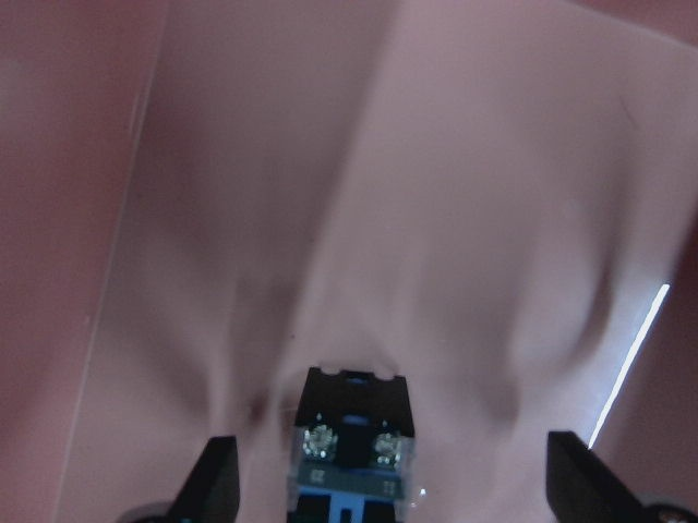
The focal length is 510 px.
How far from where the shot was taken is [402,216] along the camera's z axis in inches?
5.76

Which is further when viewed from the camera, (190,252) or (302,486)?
(190,252)

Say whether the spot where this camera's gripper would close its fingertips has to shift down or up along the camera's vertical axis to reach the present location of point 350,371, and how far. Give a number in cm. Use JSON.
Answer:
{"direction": "up", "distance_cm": 2.5}

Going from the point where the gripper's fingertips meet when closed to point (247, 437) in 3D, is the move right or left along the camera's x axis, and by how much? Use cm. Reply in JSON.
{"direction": "left", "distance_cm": 4.5}

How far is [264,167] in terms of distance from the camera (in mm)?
144

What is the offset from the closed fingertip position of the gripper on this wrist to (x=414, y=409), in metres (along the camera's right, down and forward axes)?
(0.008, -0.012, -0.002)

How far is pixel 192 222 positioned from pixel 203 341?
0.121 ft

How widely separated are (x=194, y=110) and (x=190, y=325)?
0.063 metres

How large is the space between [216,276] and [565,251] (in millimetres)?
103

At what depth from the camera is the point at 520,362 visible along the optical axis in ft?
0.506

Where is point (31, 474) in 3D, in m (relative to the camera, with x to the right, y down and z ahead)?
(-0.096, 0.064, 0.152)

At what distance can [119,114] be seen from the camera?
13.6 centimetres

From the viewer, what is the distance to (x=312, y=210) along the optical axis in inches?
5.77

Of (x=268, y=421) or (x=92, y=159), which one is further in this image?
(x=268, y=421)

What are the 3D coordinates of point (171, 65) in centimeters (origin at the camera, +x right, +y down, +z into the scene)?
(-4.9, -5.5, 13.9)

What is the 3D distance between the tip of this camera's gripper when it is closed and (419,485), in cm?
1.8

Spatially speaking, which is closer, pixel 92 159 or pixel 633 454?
pixel 92 159

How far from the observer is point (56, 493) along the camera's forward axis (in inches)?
6.62

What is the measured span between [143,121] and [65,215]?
3.5 centimetres

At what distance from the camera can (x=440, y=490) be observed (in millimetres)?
164

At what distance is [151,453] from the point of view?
0.164 meters

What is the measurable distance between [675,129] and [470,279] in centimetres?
6.9

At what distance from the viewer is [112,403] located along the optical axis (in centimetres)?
16.1

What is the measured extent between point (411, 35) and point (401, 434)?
104mm

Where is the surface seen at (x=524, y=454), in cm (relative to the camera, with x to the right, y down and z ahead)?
(5.5, 6.1, 16.1)
